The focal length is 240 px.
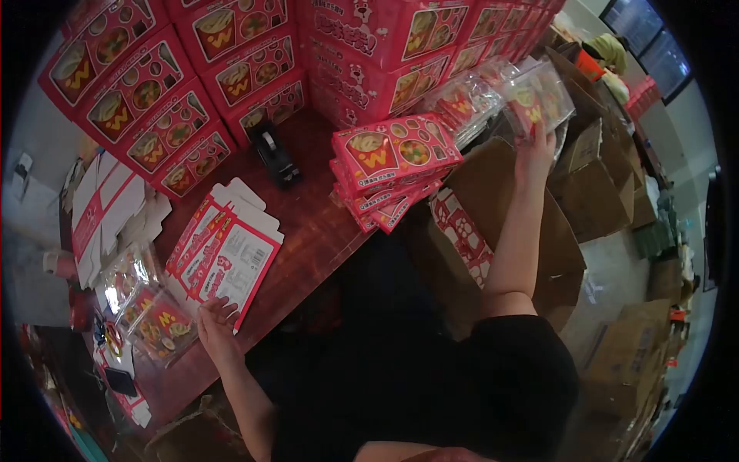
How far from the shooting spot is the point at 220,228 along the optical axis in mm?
440

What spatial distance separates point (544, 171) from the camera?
0.978 feet

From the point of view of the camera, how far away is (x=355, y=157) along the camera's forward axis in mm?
381

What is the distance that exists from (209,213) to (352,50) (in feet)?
1.429

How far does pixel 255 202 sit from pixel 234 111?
0.204m

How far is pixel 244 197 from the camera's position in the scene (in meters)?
0.472

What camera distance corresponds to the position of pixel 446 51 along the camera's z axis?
1.114 feet

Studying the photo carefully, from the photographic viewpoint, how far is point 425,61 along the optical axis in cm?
32.1

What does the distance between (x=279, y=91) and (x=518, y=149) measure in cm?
49.6

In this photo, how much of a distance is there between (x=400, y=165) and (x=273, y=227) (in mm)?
280

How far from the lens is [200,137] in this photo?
380 millimetres

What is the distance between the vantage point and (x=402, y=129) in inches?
16.18

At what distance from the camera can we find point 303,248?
45.7 centimetres

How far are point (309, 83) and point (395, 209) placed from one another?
0.359m

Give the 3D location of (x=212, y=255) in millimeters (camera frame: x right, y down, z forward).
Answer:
(-320, 62, 425)

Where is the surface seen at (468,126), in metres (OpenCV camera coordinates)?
(0.228, -0.215, 0.446)

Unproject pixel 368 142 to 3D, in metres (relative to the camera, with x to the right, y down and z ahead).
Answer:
(0.009, -0.146, 0.395)

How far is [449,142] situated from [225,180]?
49.9 centimetres
